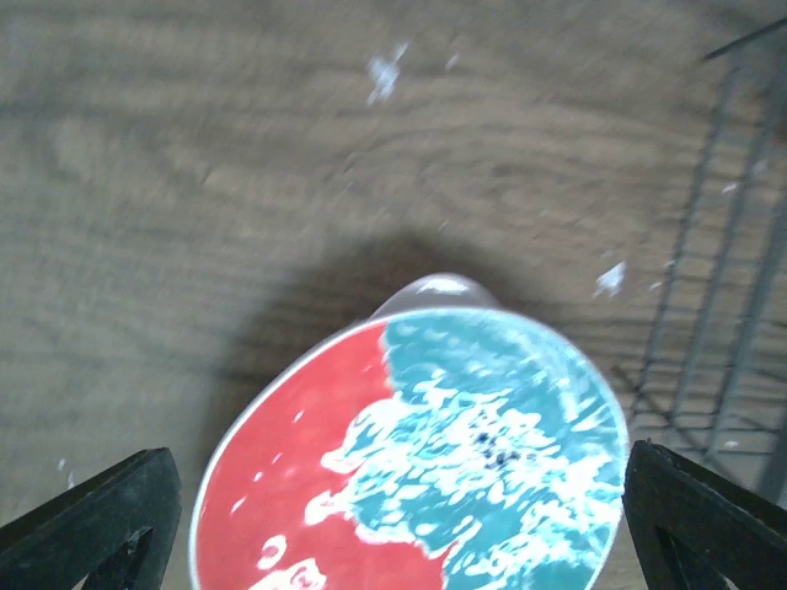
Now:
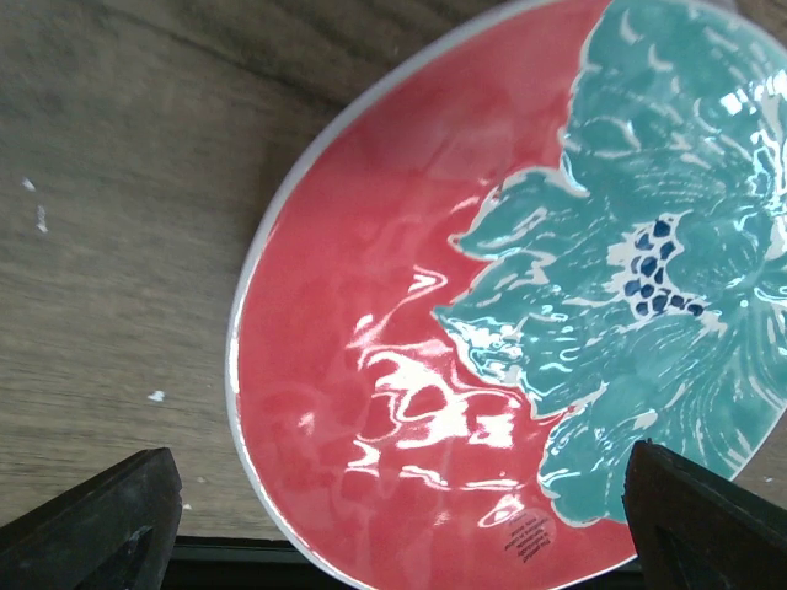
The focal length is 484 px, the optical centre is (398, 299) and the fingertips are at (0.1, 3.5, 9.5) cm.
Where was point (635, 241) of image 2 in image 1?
[465, 425]
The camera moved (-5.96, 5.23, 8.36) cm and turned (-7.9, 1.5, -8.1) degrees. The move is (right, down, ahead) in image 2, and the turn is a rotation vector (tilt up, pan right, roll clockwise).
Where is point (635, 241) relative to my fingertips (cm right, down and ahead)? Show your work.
Match in image 1: (465, 425)
Lens distortion: small
Corrected for the turn = (465, 425) rotated by (7.9, -1.5, 8.1) degrees = (437, 363)
Parallax in x = 437 - 635 = -198 px
Pixels from centre = 437 - 398 = 39 px
Depth = (focal length * move right - pixels from centre * move ahead) / parallax = (484 * (-5.96) - 39 * 8.36) / (-198) = (-2884.64 - 326.04) / (-198) = -3210.68 / (-198) = 16.2 cm
Right of the camera = (x - centre x) * depth / focal length = (635 - 398) * 16.2 / 484 = 7.9 cm
Down from the camera = (y - centre y) * depth / focal length = (241 - 299) * 16.2 / 484 = -1.9 cm
Offset = (right, down, depth) - fingertips = (7.9, -1.9, 16.2) - (0.1, 3.5, 9.5) = (7.8, -5.4, 6.7) cm
Between the fingers? no
